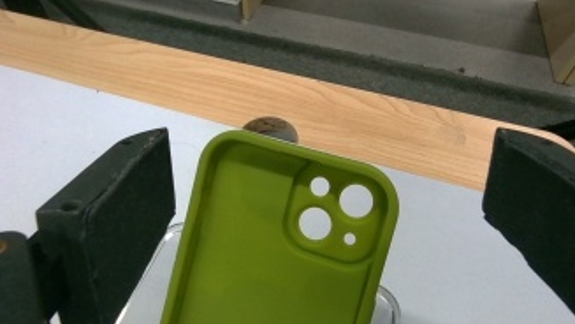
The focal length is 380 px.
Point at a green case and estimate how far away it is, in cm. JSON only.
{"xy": [266, 279], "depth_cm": 14.7}
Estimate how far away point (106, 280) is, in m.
0.069
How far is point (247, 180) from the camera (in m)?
0.149
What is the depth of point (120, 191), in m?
0.074
